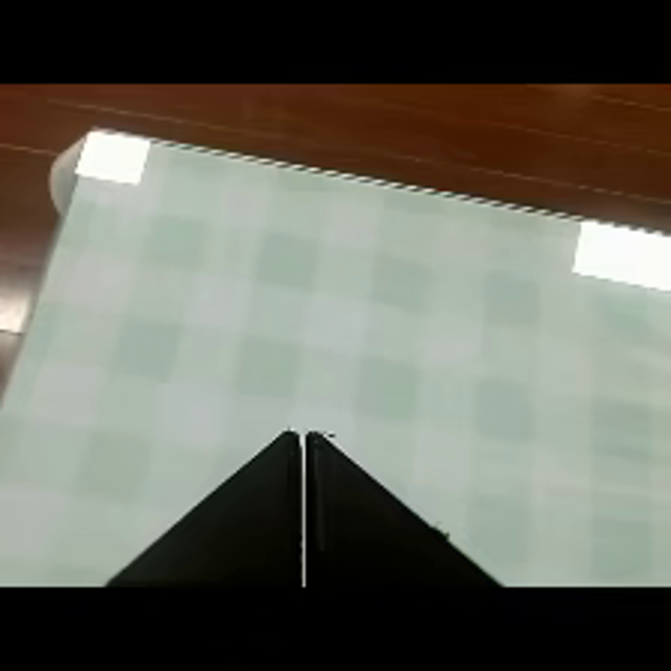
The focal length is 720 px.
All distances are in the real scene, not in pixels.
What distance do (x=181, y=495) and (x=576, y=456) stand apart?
0.816 ft

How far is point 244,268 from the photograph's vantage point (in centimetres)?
48.8

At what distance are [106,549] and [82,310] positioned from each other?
15.4cm

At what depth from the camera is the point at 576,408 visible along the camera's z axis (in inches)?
18.58

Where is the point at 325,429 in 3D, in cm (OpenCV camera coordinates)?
(0.8, 5.1, 44.7)

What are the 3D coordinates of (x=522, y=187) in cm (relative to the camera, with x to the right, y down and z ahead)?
(15.7, -12.0, 53.9)

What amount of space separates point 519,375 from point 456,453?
0.072 metres

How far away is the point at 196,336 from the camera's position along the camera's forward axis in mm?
464

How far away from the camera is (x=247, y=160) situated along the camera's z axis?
0.523m

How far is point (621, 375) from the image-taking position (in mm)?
485

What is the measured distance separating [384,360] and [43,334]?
0.219 metres

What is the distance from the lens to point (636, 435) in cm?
46.9

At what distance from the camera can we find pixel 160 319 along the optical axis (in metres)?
0.467

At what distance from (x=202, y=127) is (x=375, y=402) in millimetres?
244

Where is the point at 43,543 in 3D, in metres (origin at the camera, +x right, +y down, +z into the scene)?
(-0.151, 0.111, 0.404)

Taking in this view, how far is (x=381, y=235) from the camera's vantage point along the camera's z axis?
50.9cm

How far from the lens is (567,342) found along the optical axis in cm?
49.1

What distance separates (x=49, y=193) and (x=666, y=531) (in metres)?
0.460

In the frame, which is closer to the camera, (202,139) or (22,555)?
(22,555)
